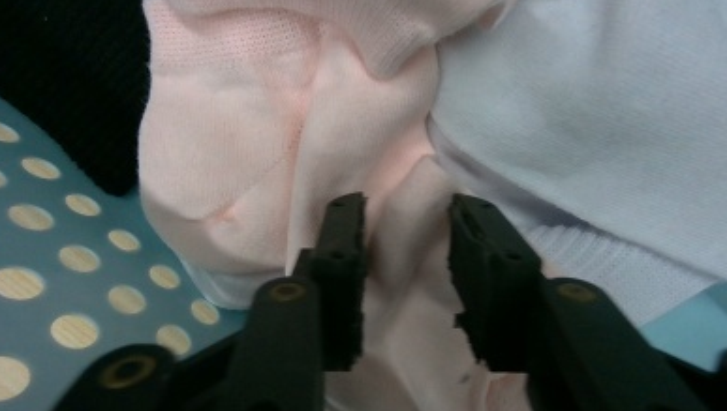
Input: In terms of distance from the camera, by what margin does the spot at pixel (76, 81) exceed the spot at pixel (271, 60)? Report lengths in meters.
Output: Close to 0.023 m.
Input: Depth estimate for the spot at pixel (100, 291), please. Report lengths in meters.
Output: Looks like 0.097 m.
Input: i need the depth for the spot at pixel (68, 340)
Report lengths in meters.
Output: Close to 0.083 m.
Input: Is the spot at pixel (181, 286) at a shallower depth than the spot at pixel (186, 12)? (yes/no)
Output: no
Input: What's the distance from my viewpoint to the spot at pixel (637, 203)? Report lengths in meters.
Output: That's 0.099 m.
